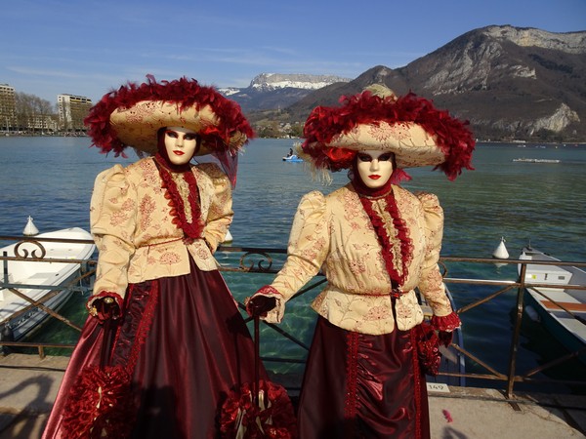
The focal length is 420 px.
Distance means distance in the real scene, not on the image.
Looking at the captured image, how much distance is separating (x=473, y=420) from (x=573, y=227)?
79.1ft

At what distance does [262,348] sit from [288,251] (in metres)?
6.89

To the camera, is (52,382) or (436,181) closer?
(52,382)

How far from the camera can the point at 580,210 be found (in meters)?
27.5

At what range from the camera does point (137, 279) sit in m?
2.30

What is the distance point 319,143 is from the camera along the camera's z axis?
2.25 metres

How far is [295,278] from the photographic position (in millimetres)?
2145

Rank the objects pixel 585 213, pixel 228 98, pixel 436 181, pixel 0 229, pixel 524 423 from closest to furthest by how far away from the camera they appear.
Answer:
1. pixel 228 98
2. pixel 524 423
3. pixel 0 229
4. pixel 585 213
5. pixel 436 181

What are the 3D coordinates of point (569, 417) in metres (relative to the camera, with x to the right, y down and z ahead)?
(2.02, 1.44, 3.09)

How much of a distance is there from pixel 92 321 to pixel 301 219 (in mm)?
1265

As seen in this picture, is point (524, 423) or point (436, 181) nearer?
point (524, 423)

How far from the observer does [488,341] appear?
1041cm

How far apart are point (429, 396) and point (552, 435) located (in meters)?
0.82

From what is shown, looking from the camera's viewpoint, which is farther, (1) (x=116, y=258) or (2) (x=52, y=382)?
(2) (x=52, y=382)

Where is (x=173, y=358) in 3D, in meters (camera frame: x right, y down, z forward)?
(-0.64, 0.75, 2.28)

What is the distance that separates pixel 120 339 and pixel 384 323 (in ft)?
4.52

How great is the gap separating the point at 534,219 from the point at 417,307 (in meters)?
25.9

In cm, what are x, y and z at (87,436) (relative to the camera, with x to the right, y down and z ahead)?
(-98, 103, 202)

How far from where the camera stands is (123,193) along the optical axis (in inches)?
90.7

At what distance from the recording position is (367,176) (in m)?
2.16

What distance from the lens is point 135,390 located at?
7.22 ft

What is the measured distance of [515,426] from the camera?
3018 millimetres

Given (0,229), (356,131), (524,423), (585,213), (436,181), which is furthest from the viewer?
(436,181)
